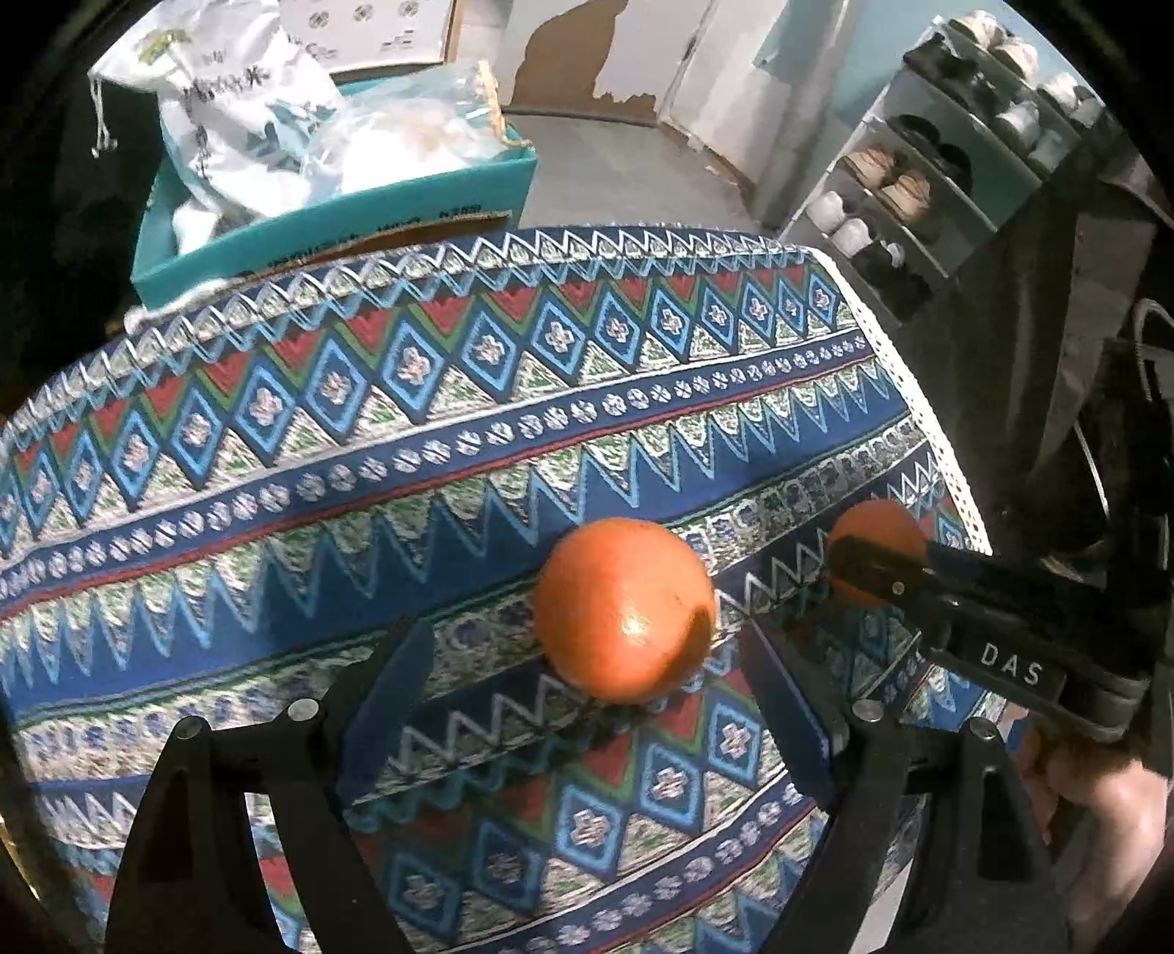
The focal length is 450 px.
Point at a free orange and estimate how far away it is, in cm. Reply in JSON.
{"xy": [625, 609], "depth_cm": 12.5}
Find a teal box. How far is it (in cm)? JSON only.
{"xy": [329, 221], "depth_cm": 24.5}
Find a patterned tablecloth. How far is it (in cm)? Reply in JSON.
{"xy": [367, 441], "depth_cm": 17.1}
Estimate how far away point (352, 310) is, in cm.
17.1
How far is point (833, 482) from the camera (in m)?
0.24
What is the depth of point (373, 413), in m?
0.17
